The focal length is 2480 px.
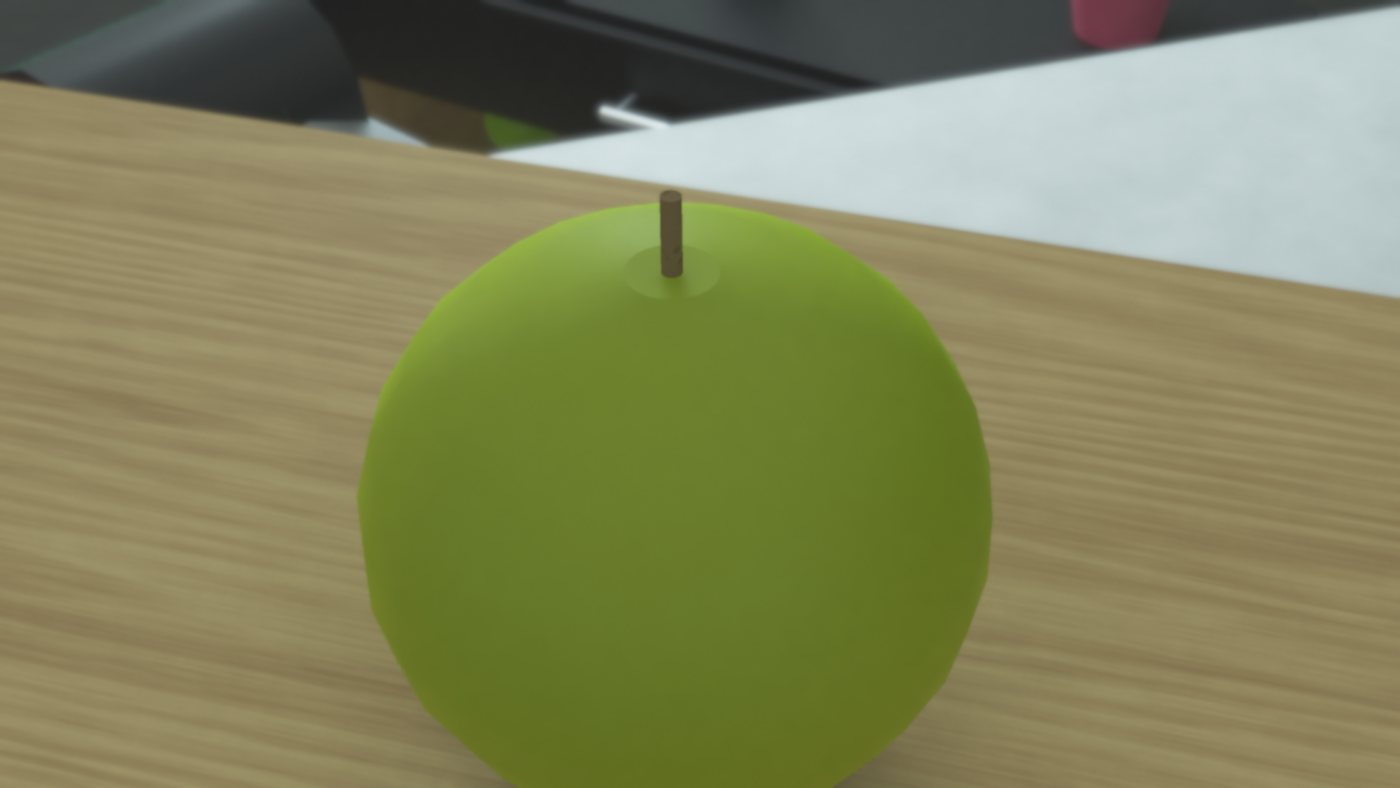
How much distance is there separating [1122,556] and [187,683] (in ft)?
0.425

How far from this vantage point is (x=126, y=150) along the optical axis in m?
0.435

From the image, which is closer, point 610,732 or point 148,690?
point 610,732

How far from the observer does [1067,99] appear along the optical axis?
4.417 feet

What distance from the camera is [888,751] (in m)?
0.319

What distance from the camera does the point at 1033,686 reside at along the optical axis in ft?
1.075

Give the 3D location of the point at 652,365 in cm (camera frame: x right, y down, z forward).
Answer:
(-0.5, -0.3, 27.0)

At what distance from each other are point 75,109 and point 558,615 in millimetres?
217

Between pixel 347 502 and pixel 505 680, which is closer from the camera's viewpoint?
pixel 505 680

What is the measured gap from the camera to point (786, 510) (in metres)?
0.266

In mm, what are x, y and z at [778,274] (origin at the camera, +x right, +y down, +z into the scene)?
(9, -14, 283)

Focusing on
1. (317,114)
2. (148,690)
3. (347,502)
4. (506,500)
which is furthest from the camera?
(317,114)

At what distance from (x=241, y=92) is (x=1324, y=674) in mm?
545

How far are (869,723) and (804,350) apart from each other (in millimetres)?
43

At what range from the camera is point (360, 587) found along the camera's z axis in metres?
0.344

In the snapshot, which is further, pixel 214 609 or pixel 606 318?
pixel 214 609

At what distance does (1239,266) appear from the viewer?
4.000ft

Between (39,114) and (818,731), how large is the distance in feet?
0.758

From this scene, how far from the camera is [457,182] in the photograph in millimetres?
426

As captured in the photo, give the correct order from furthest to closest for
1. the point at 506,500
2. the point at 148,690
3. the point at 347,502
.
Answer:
the point at 347,502 > the point at 148,690 > the point at 506,500

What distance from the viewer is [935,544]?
278 millimetres

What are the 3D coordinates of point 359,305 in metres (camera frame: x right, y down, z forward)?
(-0.054, -0.014, 0.398)

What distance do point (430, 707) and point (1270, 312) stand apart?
0.167m
